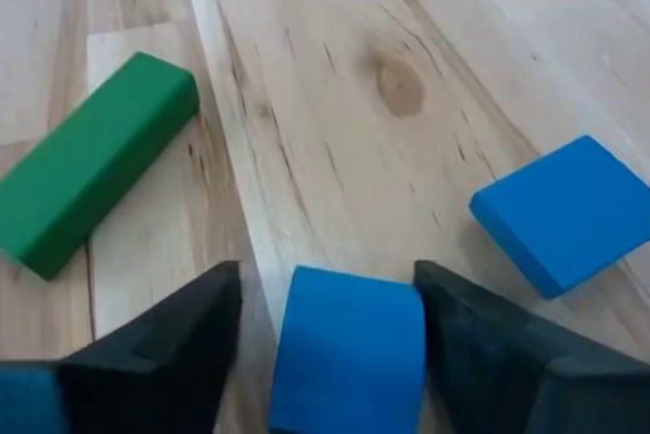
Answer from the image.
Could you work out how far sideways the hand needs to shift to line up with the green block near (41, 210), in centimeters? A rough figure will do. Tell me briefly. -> Looks like 7 centimeters left.
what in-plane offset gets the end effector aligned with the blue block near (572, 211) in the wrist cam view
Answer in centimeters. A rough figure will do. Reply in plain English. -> 5 centimeters right and 2 centimeters up to line up with the blue block near (572, 211).
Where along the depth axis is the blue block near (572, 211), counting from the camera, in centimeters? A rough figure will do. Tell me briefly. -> Roughly 9 centimeters from the viewpoint.
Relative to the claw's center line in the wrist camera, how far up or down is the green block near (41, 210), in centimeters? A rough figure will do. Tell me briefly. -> It's 2 centimeters up.
